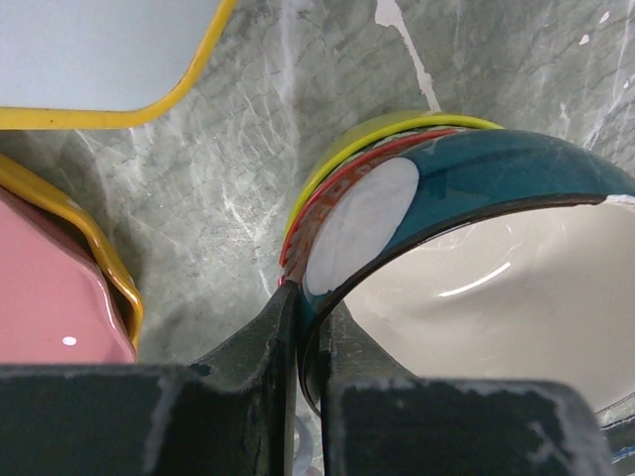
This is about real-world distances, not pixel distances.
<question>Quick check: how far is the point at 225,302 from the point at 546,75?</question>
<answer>roughly 20.1 cm</answer>
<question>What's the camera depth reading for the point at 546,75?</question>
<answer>roughly 19.1 cm</answer>
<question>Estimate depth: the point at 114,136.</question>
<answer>roughly 18.7 cm</answer>
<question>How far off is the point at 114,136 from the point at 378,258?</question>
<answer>roughly 14.5 cm</answer>
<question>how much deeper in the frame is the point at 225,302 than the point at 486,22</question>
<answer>roughly 7.2 cm</answer>
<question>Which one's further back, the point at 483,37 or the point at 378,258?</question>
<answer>the point at 483,37</answer>
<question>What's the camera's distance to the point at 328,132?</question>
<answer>roughly 19.6 cm</answer>
